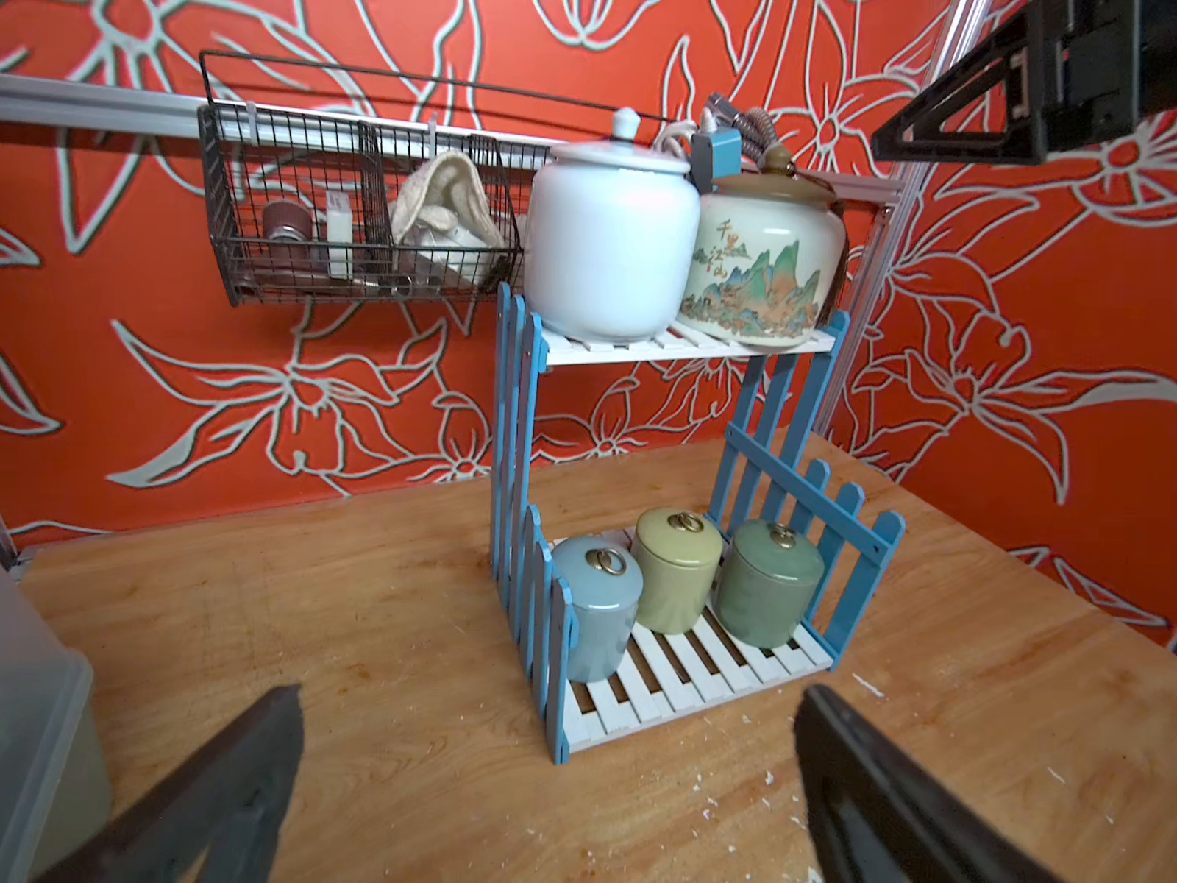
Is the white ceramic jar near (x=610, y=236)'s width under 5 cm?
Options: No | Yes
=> No
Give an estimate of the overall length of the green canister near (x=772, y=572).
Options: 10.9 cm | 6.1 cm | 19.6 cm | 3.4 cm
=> 10.9 cm
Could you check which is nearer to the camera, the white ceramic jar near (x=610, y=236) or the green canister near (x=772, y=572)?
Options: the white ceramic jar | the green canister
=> the white ceramic jar
